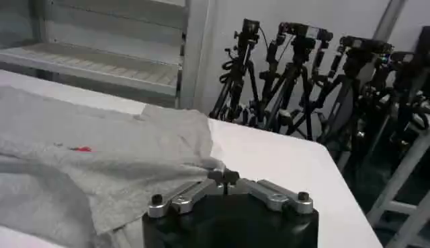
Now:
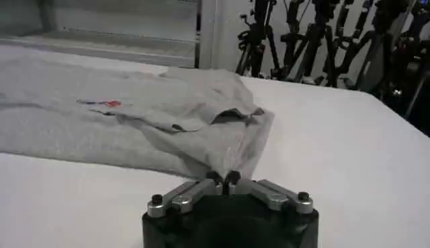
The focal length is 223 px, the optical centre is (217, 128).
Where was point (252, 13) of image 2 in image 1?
[235, 49]
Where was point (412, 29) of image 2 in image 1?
[375, 80]
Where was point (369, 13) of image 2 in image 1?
[342, 58]
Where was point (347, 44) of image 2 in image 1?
[322, 83]
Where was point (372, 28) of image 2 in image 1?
[343, 73]
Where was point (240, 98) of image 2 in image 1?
[199, 152]
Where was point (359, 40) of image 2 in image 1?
[333, 81]
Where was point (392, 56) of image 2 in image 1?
[357, 102]
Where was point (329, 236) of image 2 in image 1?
out of view
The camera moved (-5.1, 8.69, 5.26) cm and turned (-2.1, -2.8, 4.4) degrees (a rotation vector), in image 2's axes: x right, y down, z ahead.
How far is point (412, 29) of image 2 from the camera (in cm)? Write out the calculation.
Same point in image 1: (375, 80)
Lens distortion: small
Corrected for the turn = (375, 80) rotated by (2.1, 2.8, -4.4) degrees = (389, 56)
Shift in y = 56 - 29 = 27 px
Pixels from centre = 56 - 128 = -72 px
Depth = (focal length * move down - pixels from centre * move ahead) / shift = (223 * 8.69 - (-72) * 5.26) / 27 = (1937.87 - (-378.72)) / 27 = 2316.59 / 27 = 85.8 cm
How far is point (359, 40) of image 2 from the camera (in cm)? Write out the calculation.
Same point in image 1: (333, 81)
Lens distortion: small
Corrected for the turn = (333, 81) rotated by (2.1, 2.8, -4.4) degrees = (344, 61)
Shift in y = 61 - 40 = 21 px
Pixels from centre = 61 - 128 = -67 px
Depth = (focal length * move down - pixels from centre * move ahead) / shift = (223 * 8.69 - (-67) * 5.26) / 21 = (1937.87 - (-352.42)) / 21 = 2290.29 / 21 = 109.1 cm
